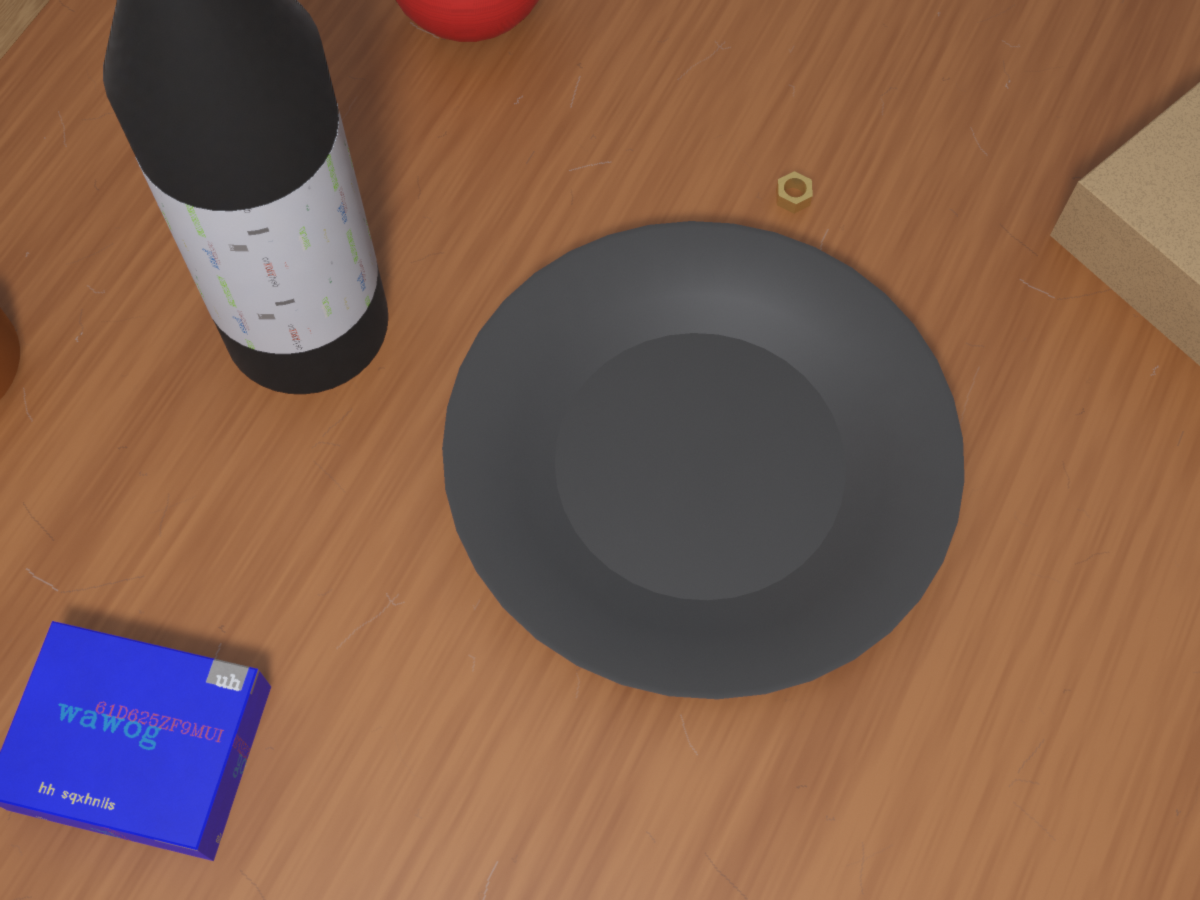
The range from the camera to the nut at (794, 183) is 0.717 m.
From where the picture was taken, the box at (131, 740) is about 0.581 m away.
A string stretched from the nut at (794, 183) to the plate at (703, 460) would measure 0.153 m.
